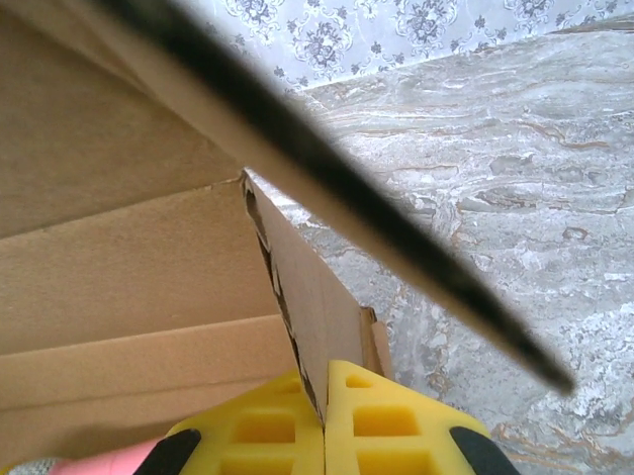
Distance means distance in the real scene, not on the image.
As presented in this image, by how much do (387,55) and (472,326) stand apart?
346mm

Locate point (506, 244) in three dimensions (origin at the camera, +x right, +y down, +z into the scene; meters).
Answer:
(0.127, 0.004, 0.262)

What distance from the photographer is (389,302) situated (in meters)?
0.255

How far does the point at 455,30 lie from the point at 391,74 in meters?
0.090

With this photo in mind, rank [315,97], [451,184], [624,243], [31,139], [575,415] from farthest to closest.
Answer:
[315,97] → [451,184] → [624,243] → [575,415] → [31,139]

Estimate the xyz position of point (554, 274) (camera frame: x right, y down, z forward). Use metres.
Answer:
(0.147, 0.023, 0.241)

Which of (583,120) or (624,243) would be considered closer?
(624,243)

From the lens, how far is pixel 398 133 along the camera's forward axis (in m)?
0.364

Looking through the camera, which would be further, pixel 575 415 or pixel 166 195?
pixel 575 415

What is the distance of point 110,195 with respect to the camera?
8.1 cm

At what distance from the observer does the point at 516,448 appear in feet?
0.620

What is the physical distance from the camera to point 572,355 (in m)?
0.209

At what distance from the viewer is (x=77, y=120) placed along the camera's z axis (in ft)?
0.214

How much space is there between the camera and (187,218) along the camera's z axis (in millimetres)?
87

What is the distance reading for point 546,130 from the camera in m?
0.322

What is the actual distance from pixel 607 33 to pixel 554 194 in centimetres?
23.7

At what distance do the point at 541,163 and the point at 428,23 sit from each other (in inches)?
8.91

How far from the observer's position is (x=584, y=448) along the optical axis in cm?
18.3

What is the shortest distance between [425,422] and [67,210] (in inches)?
3.29

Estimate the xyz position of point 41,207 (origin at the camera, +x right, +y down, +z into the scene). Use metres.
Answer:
(-0.059, -0.006, 0.085)

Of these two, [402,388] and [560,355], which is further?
[560,355]

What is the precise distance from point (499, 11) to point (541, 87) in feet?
0.410

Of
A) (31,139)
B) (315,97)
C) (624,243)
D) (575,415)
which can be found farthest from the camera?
(315,97)
